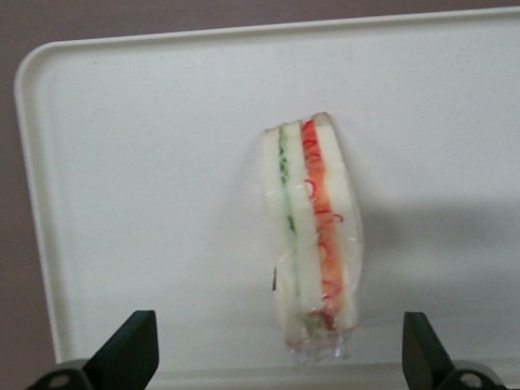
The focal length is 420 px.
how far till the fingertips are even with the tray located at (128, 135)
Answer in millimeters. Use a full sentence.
The gripper's remaining advance to be level with the tray located at (128, 135) is 148 mm.
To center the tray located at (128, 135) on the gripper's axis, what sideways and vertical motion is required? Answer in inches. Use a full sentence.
To line the gripper up with the tray located at (128, 135) in its own frame, it should move 4.7 in left and 2.5 in up.
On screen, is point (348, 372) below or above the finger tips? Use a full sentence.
Point (348, 372) appears below the finger tips in the photo.
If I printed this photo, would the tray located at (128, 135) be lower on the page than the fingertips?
No.
